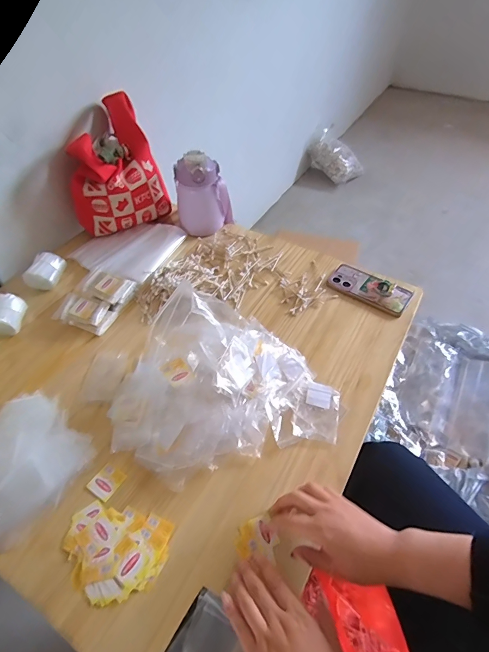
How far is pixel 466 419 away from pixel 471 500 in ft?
0.782

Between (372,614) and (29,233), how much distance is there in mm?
1001

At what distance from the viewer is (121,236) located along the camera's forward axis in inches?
34.79

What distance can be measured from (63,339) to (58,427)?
0.601ft

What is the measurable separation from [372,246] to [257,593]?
62.07 inches

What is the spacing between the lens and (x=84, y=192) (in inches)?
32.01

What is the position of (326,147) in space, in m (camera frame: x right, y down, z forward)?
(0.448, -0.976, 2.065)

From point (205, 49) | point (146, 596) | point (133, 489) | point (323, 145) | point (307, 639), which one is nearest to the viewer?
point (307, 639)

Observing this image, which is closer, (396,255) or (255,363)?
(255,363)

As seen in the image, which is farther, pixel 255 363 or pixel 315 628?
pixel 255 363

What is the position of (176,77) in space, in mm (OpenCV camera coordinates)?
(-297, -1092, 1655)

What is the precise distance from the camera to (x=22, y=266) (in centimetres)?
80.7

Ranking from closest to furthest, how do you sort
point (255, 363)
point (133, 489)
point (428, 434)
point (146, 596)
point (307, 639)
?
1. point (307, 639)
2. point (146, 596)
3. point (133, 489)
4. point (255, 363)
5. point (428, 434)

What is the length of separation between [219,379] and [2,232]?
0.576 meters

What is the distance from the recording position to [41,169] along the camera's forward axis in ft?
2.652

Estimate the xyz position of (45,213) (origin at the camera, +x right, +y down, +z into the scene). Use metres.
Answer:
(-0.440, -0.250, 0.835)

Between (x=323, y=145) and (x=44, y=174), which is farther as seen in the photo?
(x=323, y=145)

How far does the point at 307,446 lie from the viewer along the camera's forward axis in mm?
559

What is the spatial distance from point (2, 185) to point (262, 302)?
57.4 cm

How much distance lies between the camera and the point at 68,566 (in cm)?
46.3

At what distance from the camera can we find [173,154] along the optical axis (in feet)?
6.147

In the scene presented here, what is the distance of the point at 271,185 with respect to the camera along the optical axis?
6.289 feet

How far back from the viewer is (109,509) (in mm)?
509
